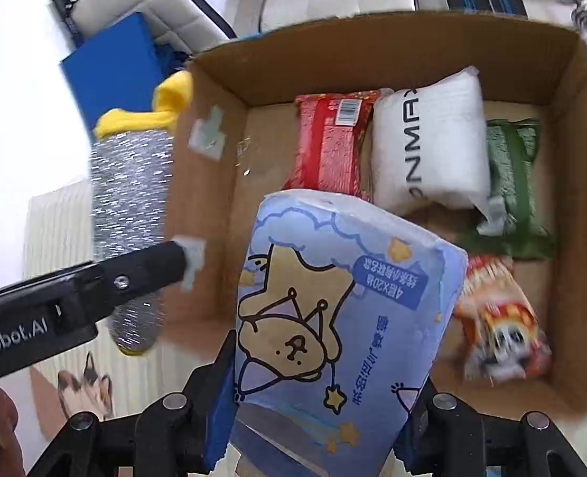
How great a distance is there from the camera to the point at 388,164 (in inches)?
8.85

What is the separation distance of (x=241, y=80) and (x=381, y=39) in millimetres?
145

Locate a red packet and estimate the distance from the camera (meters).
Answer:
(332, 140), 0.261 meters

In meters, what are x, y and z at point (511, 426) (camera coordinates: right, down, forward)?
(0.057, 0.049, 0.062)

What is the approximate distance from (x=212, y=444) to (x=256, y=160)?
0.984 ft

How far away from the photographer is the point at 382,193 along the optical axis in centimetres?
23.7

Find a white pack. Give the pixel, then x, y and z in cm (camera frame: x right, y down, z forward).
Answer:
[432,145], at (9.0, -6.2, 19.4)

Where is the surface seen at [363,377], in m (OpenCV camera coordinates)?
(0.018, 0.035, 0.076)

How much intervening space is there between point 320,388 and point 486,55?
248mm

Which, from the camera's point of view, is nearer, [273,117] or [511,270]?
[511,270]

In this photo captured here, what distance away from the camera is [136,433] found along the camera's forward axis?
0.06 metres

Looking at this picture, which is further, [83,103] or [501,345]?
[83,103]

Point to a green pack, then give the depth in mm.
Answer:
[517, 171], 185 mm

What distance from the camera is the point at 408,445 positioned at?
2.60 inches

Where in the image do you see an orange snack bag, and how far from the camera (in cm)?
(501, 319), 18.7 cm

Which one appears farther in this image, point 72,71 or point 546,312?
point 72,71

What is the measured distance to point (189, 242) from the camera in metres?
0.30

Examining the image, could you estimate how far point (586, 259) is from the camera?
5.86 inches

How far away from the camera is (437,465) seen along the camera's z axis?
0.06 m

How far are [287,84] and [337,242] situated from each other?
0.851ft

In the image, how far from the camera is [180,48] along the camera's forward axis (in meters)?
0.84
